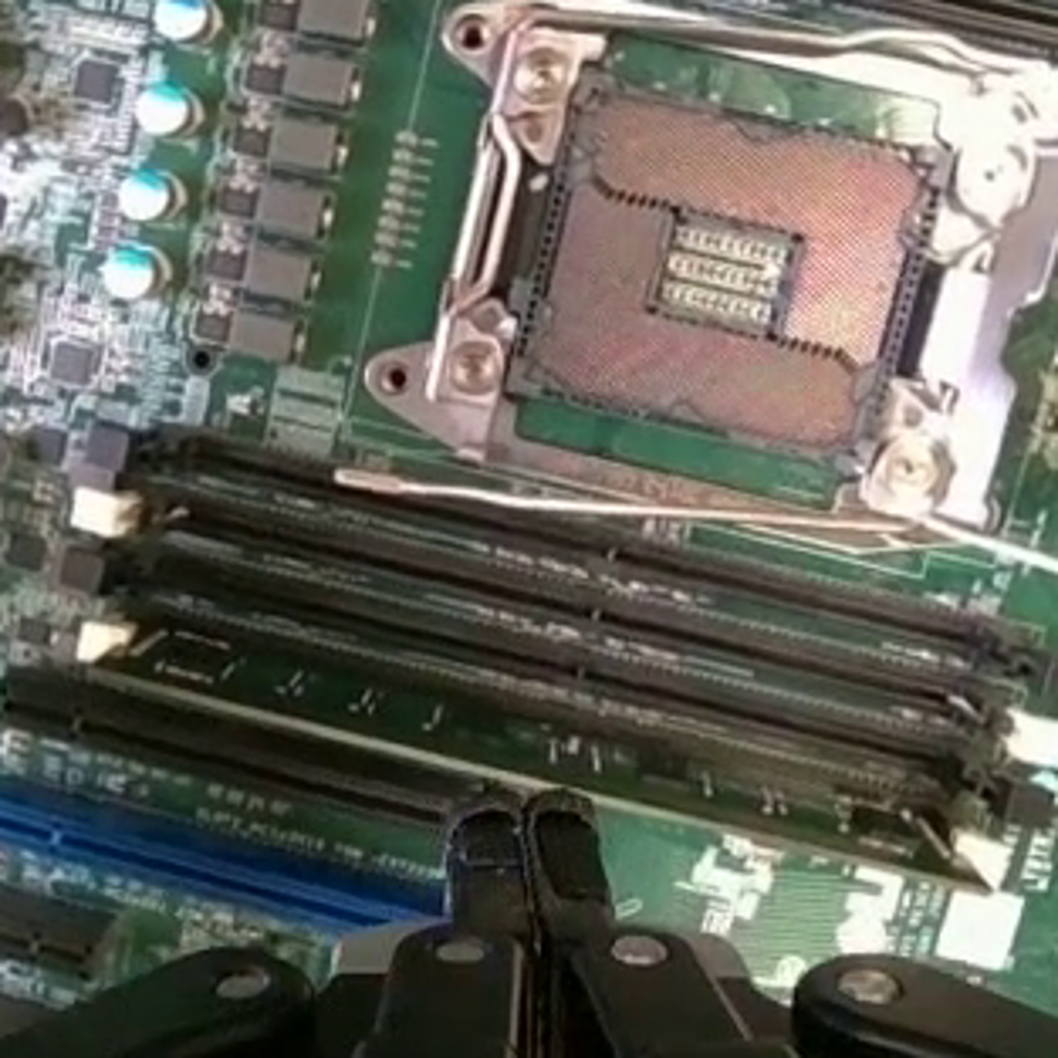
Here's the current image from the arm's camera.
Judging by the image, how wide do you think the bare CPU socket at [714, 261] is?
~57 mm.
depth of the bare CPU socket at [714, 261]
~209 mm.
